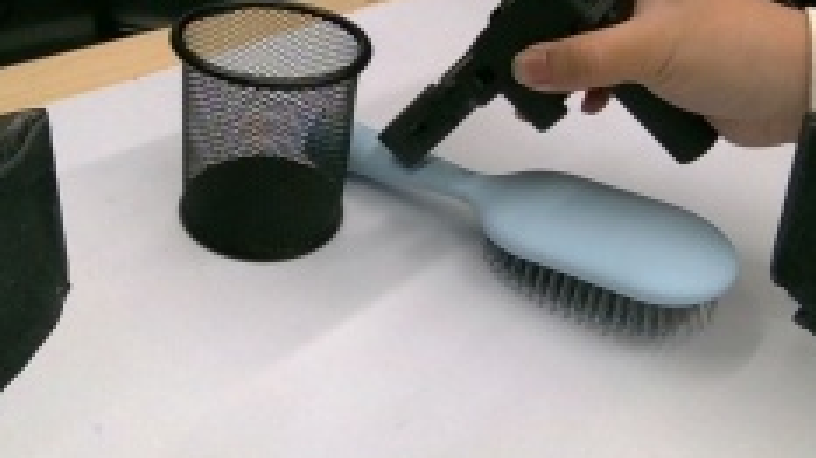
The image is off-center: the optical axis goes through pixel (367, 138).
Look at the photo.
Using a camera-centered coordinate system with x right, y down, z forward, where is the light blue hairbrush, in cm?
(11.2, 5.4, 33.3)
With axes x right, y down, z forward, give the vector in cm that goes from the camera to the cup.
(-4.7, -4.1, 38.7)
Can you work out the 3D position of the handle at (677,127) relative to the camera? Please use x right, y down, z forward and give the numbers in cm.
(13.8, -0.5, 33.7)
